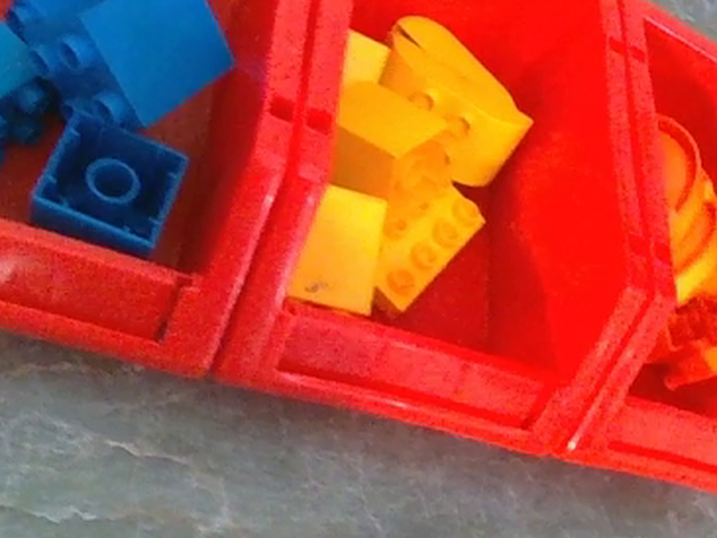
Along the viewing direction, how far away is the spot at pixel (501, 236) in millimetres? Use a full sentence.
The estimated depth of the spot at pixel (501, 236) from the camera is 312 mm.
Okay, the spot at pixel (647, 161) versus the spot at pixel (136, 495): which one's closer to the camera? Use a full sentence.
Checking the spot at pixel (647, 161) against the spot at pixel (136, 495), the one with less depth is the spot at pixel (136, 495).
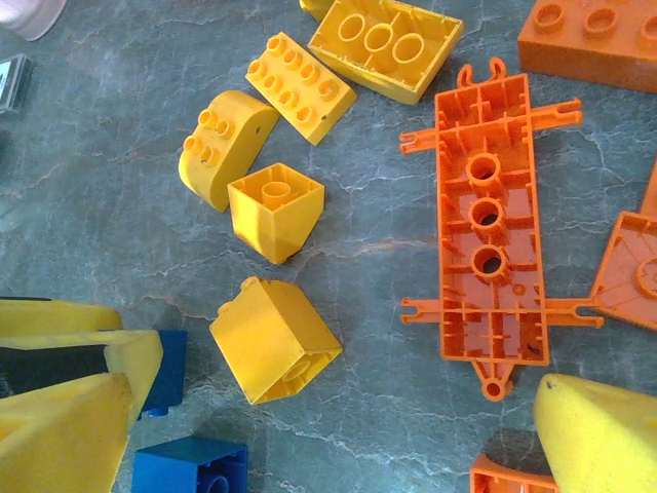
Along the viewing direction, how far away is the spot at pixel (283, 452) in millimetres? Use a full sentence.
The estimated depth of the spot at pixel (283, 452) from the camera is 175 mm.
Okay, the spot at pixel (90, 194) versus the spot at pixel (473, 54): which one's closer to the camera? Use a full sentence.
Checking the spot at pixel (90, 194) against the spot at pixel (473, 54), the one with less depth is the spot at pixel (473, 54).
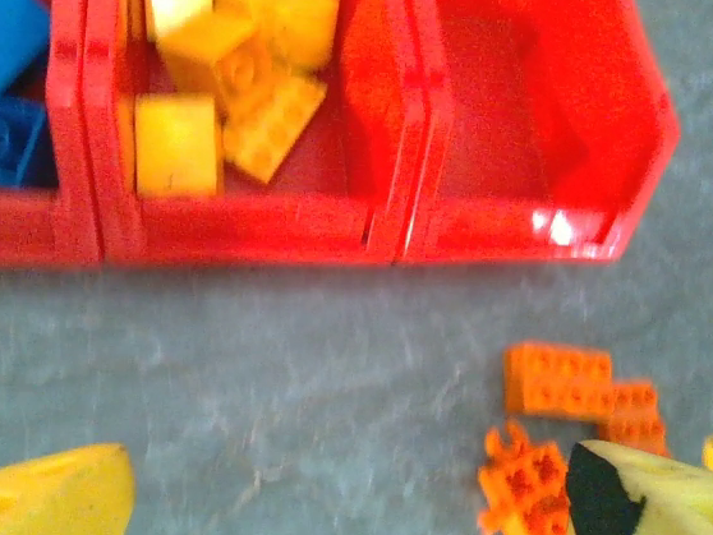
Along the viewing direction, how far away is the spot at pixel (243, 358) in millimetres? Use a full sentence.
The estimated depth of the spot at pixel (243, 358) from the camera is 222 mm.
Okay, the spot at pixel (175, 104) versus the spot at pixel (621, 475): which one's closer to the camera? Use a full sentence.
Checking the spot at pixel (175, 104) against the spot at pixel (621, 475), the one with less depth is the spot at pixel (621, 475).
